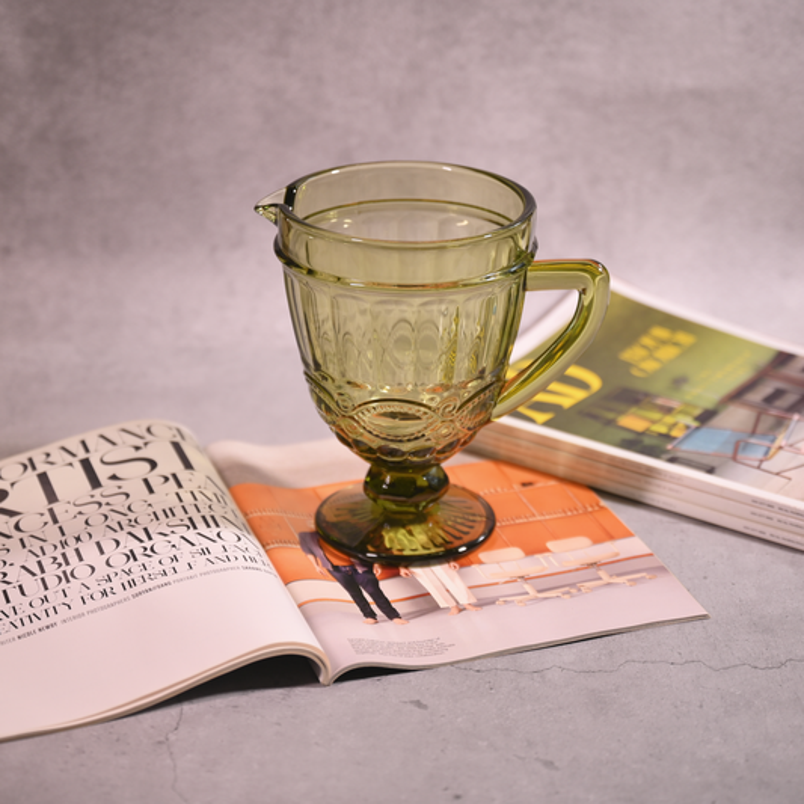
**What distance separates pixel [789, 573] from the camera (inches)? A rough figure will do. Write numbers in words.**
twenty-nine inches

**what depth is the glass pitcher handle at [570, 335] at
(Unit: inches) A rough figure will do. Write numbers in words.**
twenty-eight inches

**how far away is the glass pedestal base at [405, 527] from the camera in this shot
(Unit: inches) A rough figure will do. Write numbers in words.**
twenty-nine inches

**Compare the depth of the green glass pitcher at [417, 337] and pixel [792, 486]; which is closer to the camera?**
the green glass pitcher at [417, 337]

